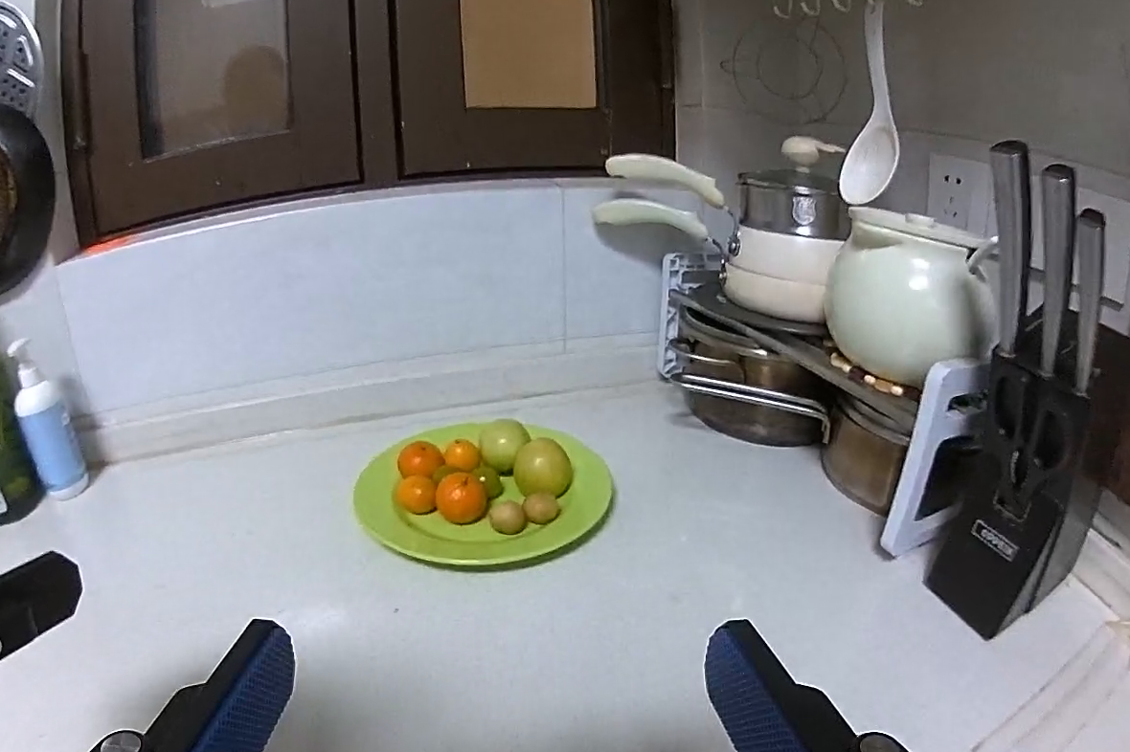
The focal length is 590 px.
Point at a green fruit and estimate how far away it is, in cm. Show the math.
Pixel: (541, 467)
Opposite edges: (513, 467), (572, 467)
Size in pixels = 572 - 513 = 59 px
Actual size ≈ 5.0 cm
Distance = focal length × actual size / size in pixels = 590 × 5.0 / 59 = 50.0 cm
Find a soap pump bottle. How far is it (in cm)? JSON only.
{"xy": [41, 410], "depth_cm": 49.4}
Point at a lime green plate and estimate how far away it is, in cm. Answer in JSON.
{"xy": [424, 536], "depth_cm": 46.0}
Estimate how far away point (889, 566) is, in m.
0.41
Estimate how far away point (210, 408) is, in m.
0.63
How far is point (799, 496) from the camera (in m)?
0.51
